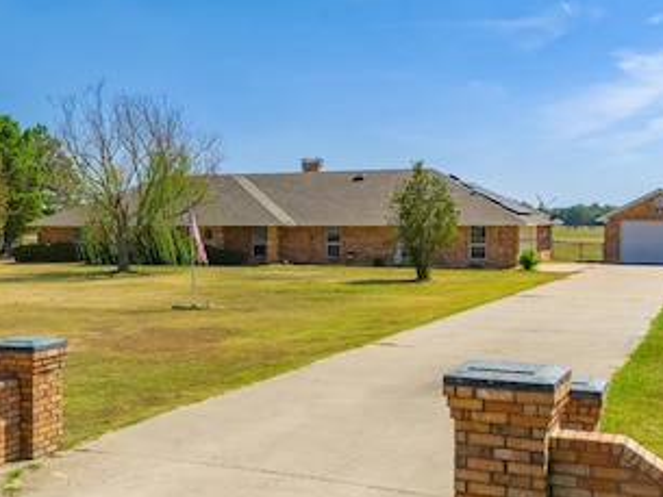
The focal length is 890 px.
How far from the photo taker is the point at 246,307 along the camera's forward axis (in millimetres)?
22228

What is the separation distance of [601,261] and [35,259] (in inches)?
1169

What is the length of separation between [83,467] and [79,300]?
59.2 ft

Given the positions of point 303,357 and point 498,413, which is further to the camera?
point 303,357

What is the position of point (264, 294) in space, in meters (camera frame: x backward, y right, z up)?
(-26.52, -2.02, -1.36)

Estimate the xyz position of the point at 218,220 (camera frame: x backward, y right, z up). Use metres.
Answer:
(-44.13, -5.65, 1.41)

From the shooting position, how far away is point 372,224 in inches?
1670

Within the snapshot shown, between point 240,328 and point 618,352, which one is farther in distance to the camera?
point 240,328

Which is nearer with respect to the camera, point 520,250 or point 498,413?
point 498,413

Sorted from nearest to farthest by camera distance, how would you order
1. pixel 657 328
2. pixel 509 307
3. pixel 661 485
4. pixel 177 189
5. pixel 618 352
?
pixel 661 485 < pixel 618 352 < pixel 657 328 < pixel 509 307 < pixel 177 189

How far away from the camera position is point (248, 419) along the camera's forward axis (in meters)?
8.66

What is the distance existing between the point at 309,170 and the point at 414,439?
4393cm

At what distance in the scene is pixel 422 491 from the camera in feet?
21.3

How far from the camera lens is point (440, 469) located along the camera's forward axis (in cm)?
707

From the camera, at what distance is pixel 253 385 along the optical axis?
1066 cm

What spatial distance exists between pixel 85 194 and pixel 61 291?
10.4 metres

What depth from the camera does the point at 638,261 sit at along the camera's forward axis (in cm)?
4585

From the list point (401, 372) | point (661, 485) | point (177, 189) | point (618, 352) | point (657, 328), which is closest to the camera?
point (661, 485)

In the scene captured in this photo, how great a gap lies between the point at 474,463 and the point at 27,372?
4067mm

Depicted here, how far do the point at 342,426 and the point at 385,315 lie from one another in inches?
441

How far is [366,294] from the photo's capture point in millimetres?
26517

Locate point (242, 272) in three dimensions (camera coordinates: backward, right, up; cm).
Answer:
(-3808, -384, -103)

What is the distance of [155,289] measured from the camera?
28197mm
